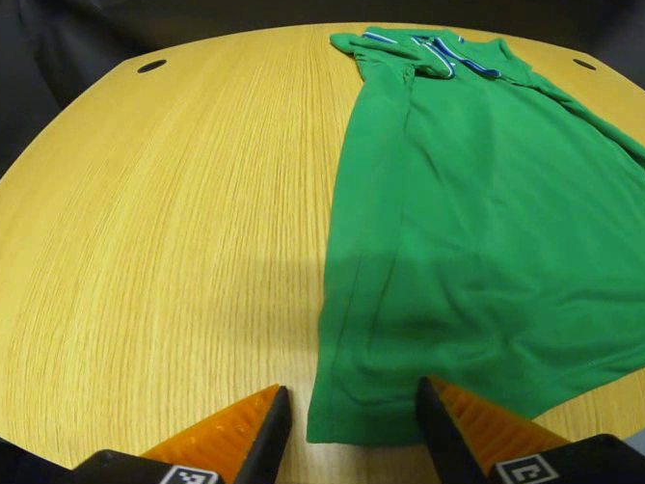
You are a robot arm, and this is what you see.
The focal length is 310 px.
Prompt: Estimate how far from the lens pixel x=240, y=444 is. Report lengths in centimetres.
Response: ~8.0 cm

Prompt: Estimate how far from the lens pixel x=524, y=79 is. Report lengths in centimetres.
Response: ~28.3 cm

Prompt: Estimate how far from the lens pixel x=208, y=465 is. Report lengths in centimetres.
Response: ~6.6 cm

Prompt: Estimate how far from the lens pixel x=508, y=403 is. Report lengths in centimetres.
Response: ~11.4 cm

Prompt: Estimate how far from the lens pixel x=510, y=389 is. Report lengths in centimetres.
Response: ~11.8 cm

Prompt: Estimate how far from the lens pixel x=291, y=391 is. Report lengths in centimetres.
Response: ~13.1 cm

